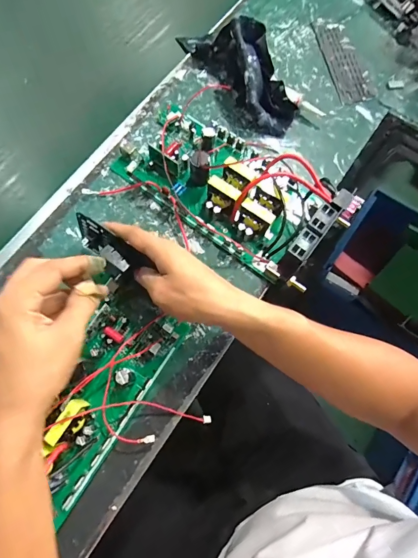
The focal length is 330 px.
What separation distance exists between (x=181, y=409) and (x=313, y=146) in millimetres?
377

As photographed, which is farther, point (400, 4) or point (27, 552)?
point (400, 4)

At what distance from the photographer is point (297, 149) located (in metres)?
0.454

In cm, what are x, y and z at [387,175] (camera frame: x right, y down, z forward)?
(64.2, -37.0, 119.6)

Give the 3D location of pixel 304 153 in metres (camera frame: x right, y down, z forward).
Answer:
(0.130, -0.171, 0.454)

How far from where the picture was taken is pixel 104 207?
42.0 cm

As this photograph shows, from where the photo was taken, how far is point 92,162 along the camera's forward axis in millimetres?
439

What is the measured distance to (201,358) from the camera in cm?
37.6

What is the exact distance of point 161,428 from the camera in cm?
35.4

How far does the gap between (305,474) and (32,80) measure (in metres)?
0.871

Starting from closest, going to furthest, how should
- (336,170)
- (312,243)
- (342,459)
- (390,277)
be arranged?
1. (312,243)
2. (336,170)
3. (342,459)
4. (390,277)

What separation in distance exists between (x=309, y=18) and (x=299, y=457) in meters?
0.680

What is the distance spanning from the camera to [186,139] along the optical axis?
0.447m

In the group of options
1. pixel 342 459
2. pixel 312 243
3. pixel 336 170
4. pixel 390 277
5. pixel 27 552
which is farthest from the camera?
pixel 390 277

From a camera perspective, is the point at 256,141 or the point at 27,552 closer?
the point at 27,552

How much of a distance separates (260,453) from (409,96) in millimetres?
584

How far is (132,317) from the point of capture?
384 mm

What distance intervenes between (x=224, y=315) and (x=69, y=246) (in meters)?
0.223

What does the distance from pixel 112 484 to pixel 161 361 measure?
131mm

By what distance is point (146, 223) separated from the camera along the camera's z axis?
417mm

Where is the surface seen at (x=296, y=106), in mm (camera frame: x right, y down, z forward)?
(116, -230, 445)

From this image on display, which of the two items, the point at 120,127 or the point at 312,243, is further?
the point at 120,127

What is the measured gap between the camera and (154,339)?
374 mm
